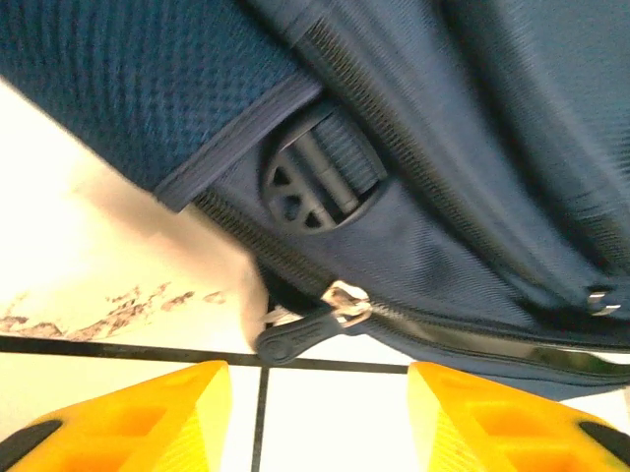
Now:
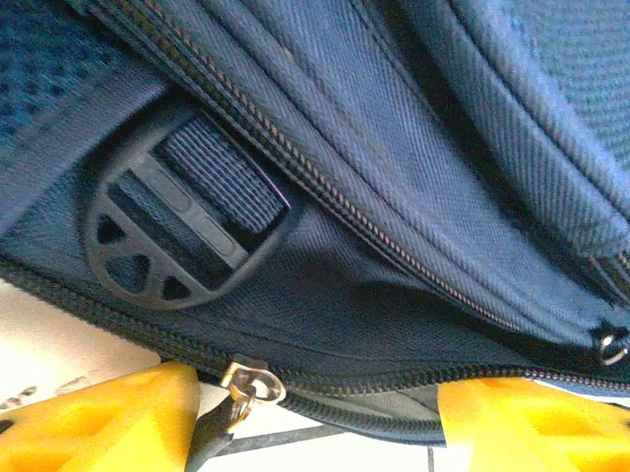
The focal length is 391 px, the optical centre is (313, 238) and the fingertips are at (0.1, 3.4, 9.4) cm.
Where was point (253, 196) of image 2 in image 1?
[362, 168]
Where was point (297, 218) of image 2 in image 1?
[387, 185]
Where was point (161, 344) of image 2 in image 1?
[293, 261]
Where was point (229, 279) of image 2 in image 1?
[344, 220]
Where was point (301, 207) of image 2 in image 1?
[390, 178]
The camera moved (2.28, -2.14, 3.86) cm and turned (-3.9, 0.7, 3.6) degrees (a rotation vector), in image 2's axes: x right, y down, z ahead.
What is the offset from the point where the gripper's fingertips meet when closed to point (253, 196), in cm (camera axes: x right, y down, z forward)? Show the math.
Match in image 1: (362, 168)
Lens distortion: small
Corrected for the turn = (362, 168) rotated by (3.9, -0.7, -3.6) degrees = (352, 137)
Shift in x = 352 - 253 = 99 px
Pixels from centre = 352 - 313 = 39 px
Depth = (focal length * move right - pixels from centre * move ahead) / shift = (391 * 2.28 - 39 * 3.86) / 99 = (891.48 - 150.54) / 99 = 740.94 / 99 = 7.5 cm
Right of the camera = (x - centre x) * depth / focal length = (253 - 313) * 7.5 / 391 = -1.2 cm
Down from the camera = (y - centre y) * depth / focal length = (196 - 238) * 7.5 / 391 = -0.8 cm
Offset = (right, down, depth) - fingertips = (-1.2, -0.8, 7.5) - (0.1, 3.4, 9.4) = (-1.3, -4.2, -1.9) cm
If I closed now, would that point be between the fingertips? no
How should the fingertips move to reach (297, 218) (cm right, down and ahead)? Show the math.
Match in image 1: (387, 185)
Lens distortion: small
Corrected for the turn = (387, 185) rotated by (3.9, -0.7, -3.6) degrees = (379, 153)
Shift in x = 379 - 297 = 82 px
Pixels from centre = 379 - 313 = 66 px
Depth = (focal length * move right - pixels from centre * move ahead) / shift = (391 * 2.28 - 66 * 3.86) / 82 = (891.48 - 254.76) / 82 = 636.72 / 82 = 7.8 cm
Right of the camera = (x - centre x) * depth / focal length = (297 - 313) * 7.8 / 391 = -0.3 cm
Down from the camera = (y - centre y) * depth / focal length = (218 - 238) * 7.8 / 391 = -0.4 cm
Offset = (right, down, depth) - fingertips = (-0.3, -0.4, 7.8) - (0.1, 3.4, 9.4) = (-0.4, -3.8, -1.6) cm
If I closed now, would that point be between the fingertips? no
